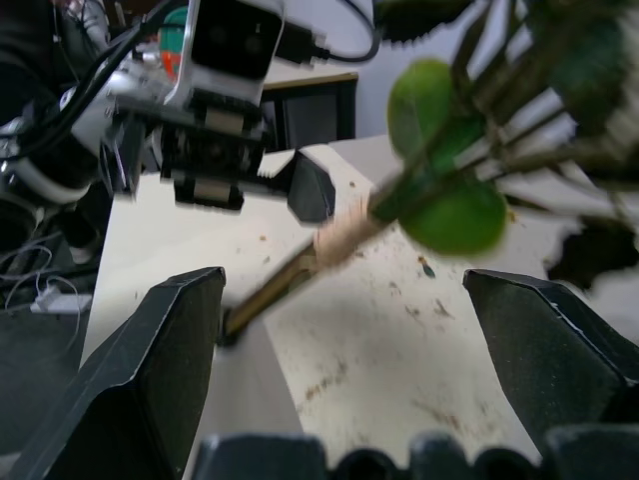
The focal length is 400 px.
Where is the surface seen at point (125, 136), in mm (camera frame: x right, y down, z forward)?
(-76, -41, 158)

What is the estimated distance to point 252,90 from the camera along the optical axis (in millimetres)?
213

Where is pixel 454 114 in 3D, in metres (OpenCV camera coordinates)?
(0.038, -0.034, 0.108)

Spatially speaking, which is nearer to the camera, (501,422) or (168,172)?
(168,172)

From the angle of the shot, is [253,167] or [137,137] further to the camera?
[253,167]

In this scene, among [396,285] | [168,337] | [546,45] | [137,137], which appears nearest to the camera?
[168,337]

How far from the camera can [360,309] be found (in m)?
0.375

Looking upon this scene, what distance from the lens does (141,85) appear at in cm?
23.1

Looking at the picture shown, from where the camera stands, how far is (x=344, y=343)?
33.9cm

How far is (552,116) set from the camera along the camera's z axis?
101 millimetres

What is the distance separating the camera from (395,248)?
18.12 inches

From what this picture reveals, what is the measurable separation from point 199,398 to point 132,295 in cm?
37.2

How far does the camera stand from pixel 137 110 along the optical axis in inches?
6.96

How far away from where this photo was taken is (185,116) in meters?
0.191

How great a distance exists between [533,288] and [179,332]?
0.224 feet

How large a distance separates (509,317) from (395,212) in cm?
5.0

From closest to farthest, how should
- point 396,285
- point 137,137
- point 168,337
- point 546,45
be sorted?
point 168,337
point 546,45
point 137,137
point 396,285

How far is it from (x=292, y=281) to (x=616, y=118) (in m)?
0.117

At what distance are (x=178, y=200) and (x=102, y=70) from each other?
9.6 centimetres

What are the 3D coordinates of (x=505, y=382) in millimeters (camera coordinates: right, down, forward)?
(41, 31, 86)

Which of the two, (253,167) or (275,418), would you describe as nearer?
(253,167)

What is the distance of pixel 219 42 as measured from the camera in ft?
0.646
